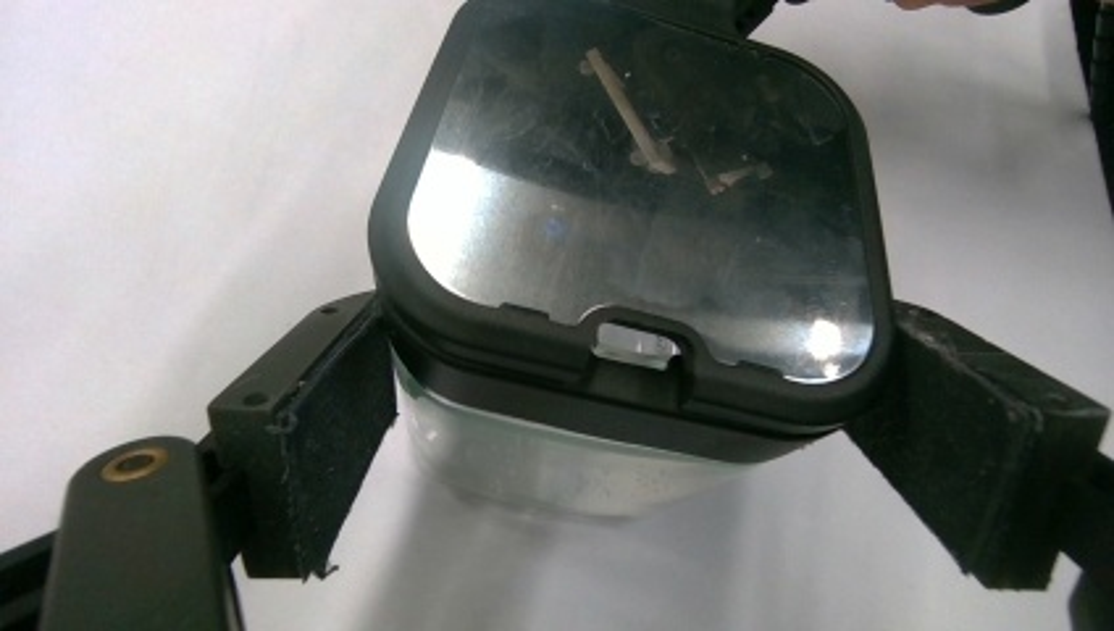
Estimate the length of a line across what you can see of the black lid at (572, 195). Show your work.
Physical size ≈ 7.1 cm
Edges: (399, 155), (885, 268)
Size in pixels = √((885 − 399)² + (268 − 155)²) = 499 px
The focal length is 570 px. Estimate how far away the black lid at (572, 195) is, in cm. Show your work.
Depth = focal length × physical size ÷ size in pixels = 570 × 7.1 ÷ 499 = 8.1 cm
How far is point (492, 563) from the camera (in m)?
0.134
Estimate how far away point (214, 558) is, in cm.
5.1
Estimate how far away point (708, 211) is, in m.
0.081
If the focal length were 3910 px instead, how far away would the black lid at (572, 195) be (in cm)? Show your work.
Depth = focal length × physical size ÷ size in pixels = 3910 × 7.1 ÷ 499 = 55.6 cm
